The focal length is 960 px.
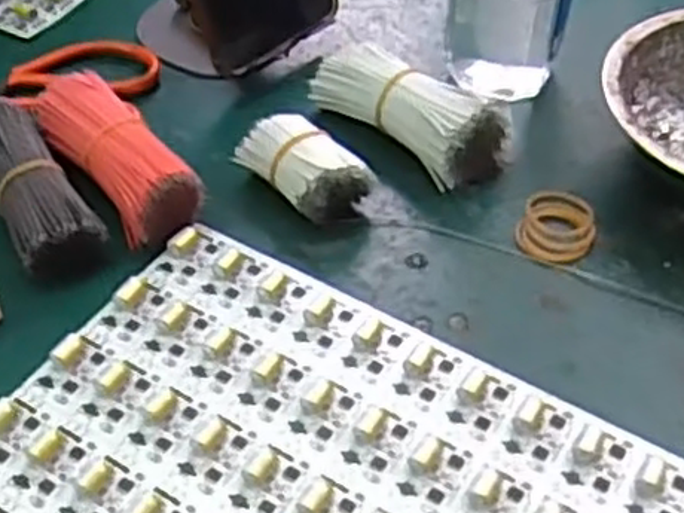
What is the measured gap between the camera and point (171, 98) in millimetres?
466

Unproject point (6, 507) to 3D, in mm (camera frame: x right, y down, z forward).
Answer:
(-112, 84, 317)

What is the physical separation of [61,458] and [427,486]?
126mm

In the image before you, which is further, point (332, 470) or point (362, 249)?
point (362, 249)

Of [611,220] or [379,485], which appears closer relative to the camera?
[379,485]

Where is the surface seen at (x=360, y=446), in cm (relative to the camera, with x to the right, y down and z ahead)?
(0.6, 6.6, 33.5)

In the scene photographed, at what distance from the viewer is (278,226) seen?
1.339 ft

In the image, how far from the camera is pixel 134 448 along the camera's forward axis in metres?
0.33

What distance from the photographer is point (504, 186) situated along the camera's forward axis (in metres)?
0.43

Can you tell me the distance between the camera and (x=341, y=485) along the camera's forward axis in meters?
0.33

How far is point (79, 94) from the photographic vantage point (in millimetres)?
415

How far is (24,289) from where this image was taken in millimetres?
385

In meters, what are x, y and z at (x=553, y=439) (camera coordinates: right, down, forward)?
(0.074, 0.064, 0.340)

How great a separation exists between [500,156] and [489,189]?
18 millimetres

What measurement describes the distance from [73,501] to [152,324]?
0.08 metres

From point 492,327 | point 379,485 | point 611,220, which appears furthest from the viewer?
point 611,220

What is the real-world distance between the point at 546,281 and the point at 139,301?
0.16 meters

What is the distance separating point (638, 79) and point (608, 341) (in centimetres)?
13.3

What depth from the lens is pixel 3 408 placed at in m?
0.34

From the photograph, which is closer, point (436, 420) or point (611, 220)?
point (436, 420)

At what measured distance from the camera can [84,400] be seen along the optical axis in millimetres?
347

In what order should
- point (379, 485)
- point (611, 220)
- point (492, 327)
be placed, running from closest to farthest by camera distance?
point (379, 485)
point (492, 327)
point (611, 220)

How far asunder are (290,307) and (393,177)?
87 millimetres
